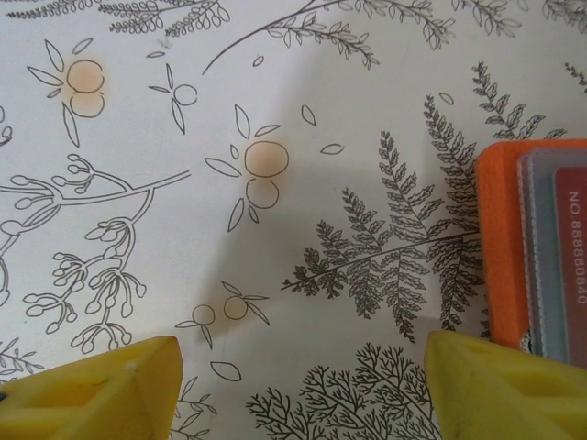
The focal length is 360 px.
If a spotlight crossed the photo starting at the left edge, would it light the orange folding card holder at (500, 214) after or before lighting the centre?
after
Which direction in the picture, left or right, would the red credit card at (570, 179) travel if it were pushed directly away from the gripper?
right
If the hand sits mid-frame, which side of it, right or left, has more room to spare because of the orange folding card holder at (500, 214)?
left
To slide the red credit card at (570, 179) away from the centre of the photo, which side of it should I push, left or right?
left
